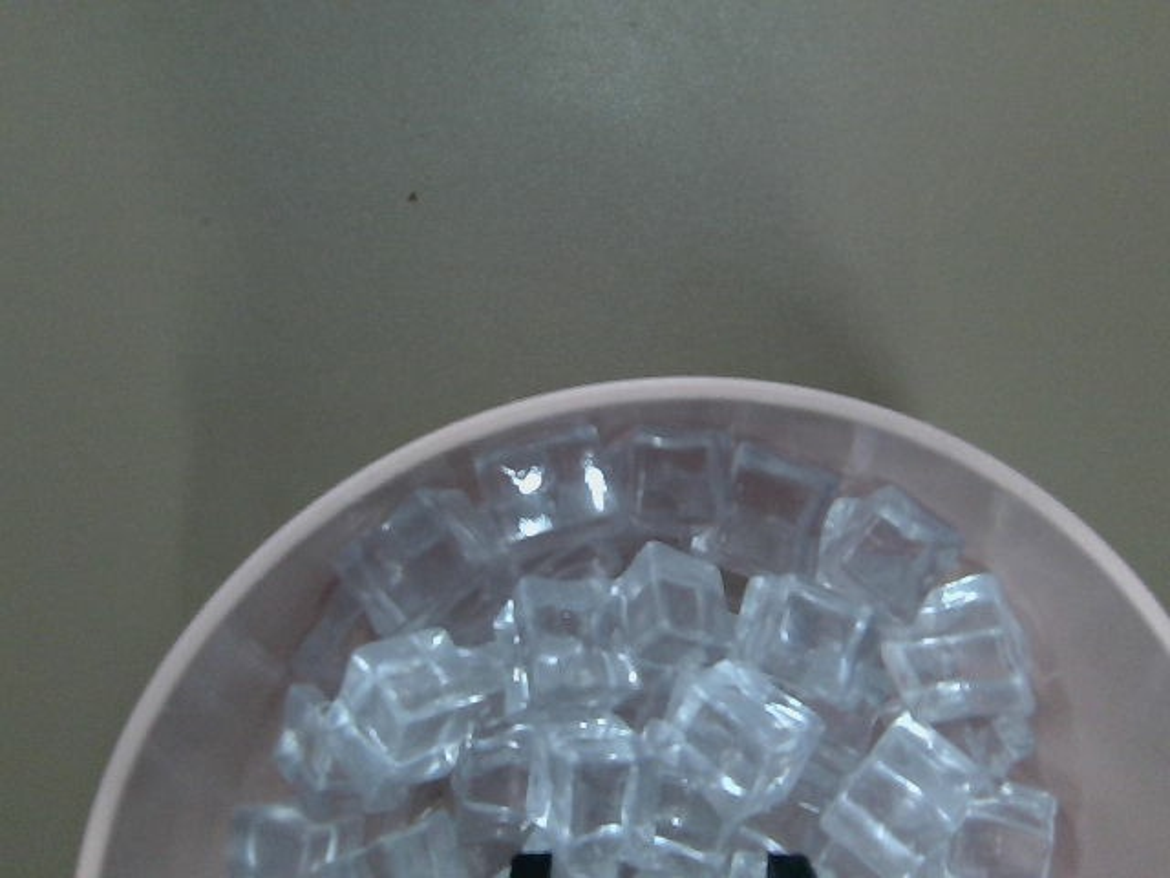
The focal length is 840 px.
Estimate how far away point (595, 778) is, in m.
0.17
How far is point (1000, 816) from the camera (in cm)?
17.8
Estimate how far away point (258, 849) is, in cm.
17.7
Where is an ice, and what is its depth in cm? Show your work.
Pixel: (960, 663)
Endpoints: (898, 688), (1022, 633)
Size in the image = sqrt((1022 - 898)^2 + (688 - 633)^2) = 136 px
True size ≈ 2.6 cm
Distance = focal length * true size / size in the image = 840 * 2.6 / 136 = 16.1 cm
